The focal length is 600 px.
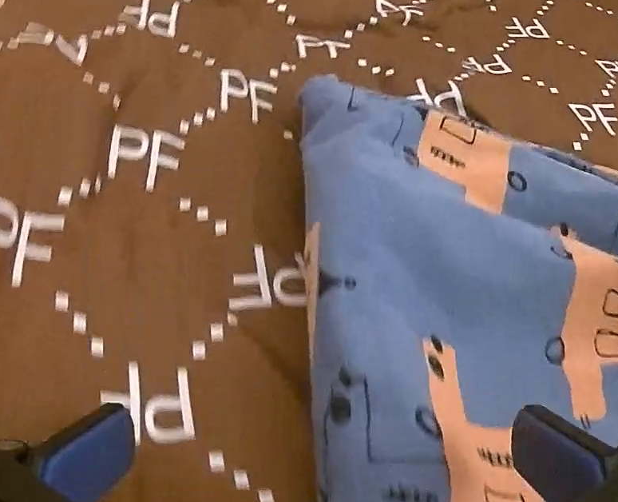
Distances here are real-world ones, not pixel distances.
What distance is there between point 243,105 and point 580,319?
176mm

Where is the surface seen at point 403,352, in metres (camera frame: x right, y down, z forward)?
(0.029, 0.030, 0.176)

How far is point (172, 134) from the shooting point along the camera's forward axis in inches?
9.64

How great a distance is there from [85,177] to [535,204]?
0.593 ft

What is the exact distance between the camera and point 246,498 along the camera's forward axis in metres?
0.16

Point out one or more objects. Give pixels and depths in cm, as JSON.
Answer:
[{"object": "pants", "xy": [477, 319], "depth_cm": 20.0}]

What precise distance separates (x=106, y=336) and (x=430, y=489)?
0.11 metres

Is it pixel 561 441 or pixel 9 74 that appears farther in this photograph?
pixel 9 74

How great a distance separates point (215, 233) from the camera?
0.744ft

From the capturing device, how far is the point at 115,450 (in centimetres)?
12.0

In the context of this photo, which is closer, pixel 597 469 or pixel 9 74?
pixel 597 469

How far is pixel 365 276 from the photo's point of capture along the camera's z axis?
18.8cm

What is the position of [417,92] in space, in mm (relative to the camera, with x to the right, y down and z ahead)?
(56, -82, 295)

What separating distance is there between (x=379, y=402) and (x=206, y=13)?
23.7 centimetres

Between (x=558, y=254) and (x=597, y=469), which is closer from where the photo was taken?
(x=597, y=469)

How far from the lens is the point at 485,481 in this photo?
15.6cm

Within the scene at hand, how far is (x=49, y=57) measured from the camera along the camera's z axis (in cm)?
21.9

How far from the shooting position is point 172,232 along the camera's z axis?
219 mm
